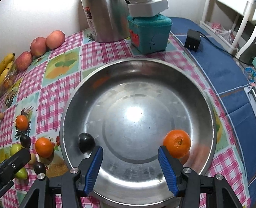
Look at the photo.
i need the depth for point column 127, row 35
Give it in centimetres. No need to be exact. About 30 cm
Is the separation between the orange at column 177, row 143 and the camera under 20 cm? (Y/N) Y
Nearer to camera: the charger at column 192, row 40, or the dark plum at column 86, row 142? The dark plum
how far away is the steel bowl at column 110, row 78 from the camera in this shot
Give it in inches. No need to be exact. About 8 in
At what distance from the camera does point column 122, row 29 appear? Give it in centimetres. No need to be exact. About 27 cm
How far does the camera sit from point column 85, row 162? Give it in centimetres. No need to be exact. About 8 cm
